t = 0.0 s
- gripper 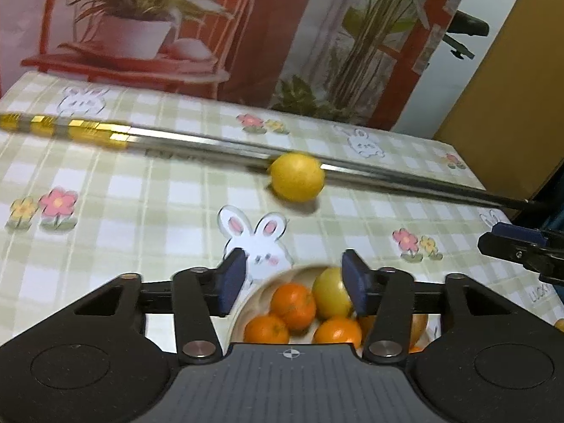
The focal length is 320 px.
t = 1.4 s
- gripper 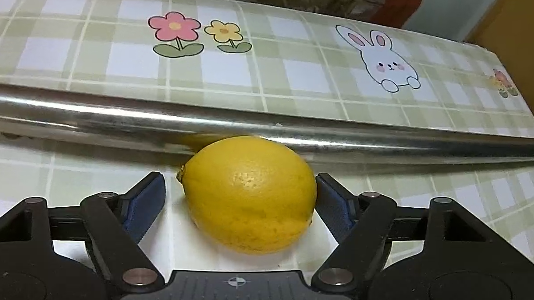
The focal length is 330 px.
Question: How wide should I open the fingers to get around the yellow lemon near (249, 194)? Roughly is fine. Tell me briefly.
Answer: roughly 0.06 m

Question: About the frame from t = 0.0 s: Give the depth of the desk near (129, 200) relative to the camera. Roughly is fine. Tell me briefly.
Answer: About 0.28 m.

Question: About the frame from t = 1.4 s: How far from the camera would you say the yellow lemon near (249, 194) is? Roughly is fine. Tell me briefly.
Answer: About 0.13 m from the camera.

